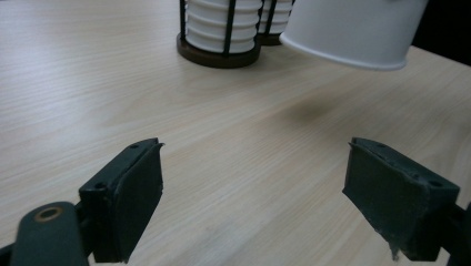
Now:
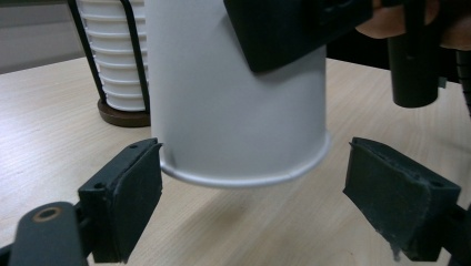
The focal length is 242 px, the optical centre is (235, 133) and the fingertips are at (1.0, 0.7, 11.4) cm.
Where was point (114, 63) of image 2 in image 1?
[206, 1]
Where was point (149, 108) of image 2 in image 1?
[228, 51]
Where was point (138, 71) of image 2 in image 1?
[228, 14]
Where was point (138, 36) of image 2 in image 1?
out of view
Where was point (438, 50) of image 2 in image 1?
out of view
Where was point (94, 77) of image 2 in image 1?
[181, 10]
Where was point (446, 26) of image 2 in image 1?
out of view
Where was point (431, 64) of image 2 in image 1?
out of view
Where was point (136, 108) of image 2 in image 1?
[215, 49]
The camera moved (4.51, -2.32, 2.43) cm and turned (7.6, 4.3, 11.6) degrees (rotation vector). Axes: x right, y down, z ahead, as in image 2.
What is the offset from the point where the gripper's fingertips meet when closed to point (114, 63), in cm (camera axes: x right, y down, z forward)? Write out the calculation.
Same point in image 1: (206, 1)
Lens distortion: small
Without the rotation = (206, 1) rotated by (-7.6, -4.3, -11.6) degrees = (168, 48)
Shift in x = 168 - 114 = 54 px
Pixels from centre = 168 - 235 = -67 px
Depth = (focal length · move right - pixels from centre · move ahead) / shift = (242 · 4.51 - (-67) · 2.43) / 54 = (1091.42 - (-162.81)) / 54 = 1254.23 / 54 = 23.2 cm
Right of the camera = (x - centre x) · depth / focal length = (114 - 235) · 23.2 / 242 = -11.6 cm
Down from the camera = (y - centre y) · depth / focal length = (63 - 133) · 23.2 / 242 = -6.7 cm
Offset = (right, down, depth) - fingertips = (-11.6, -6.7, 23.2) - (1.0, 0.7, 11.4) = (-12.6, -7.4, 11.8) cm
Between the fingers? no
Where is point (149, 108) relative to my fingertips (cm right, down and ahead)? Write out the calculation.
Same point in image 1: (228, 51)
Lens distortion: small
Without the rotation = (228, 51) rotated by (-7.6, -4.3, -11.6) degrees = (198, 90)
Shift in x = 198 - 149 = 49 px
Pixels from centre = 198 - 235 = -37 px
Depth = (focal length · move right - pixels from centre · move ahead) / shift = (242 · 4.51 - (-37) · 2.43) / 49 = (1091.42 - (-89.91)) / 49 = 1181.33 / 49 = 24.1 cm
Right of the camera = (x - centre x) · depth / focal length = (149 - 235) · 24.1 / 242 = -8.6 cm
Down from the camera = (y - centre y) · depth / focal length = (108 - 133) · 24.1 / 242 = -2.5 cm
Offset = (right, down, depth) - fingertips = (-8.6, -2.5, 24.1) - (1.0, 0.7, 11.4) = (-9.6, -3.2, 12.7) cm
Between the fingers? no
